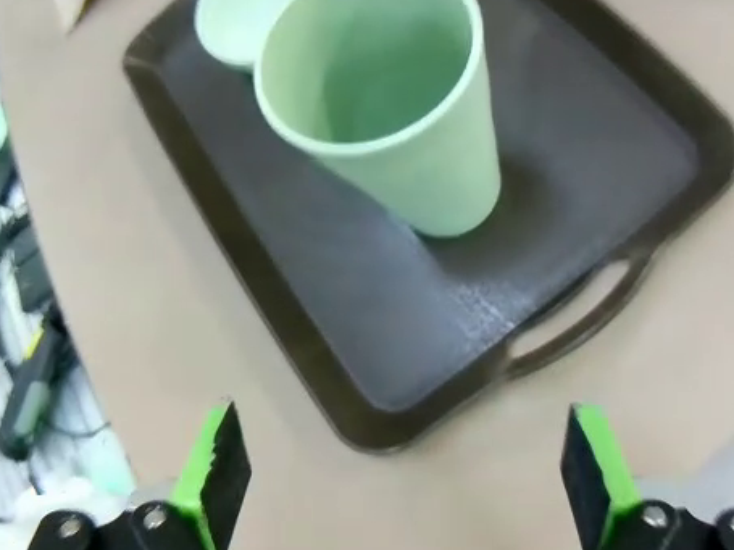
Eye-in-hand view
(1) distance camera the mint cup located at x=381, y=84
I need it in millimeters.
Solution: 286 mm
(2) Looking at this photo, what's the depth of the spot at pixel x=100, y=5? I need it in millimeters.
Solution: 509 mm
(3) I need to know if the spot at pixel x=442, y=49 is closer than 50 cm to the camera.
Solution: yes
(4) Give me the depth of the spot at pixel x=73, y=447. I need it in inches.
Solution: 23.4 in
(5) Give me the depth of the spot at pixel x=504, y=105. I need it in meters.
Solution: 0.348 m
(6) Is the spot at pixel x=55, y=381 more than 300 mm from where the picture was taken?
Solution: yes
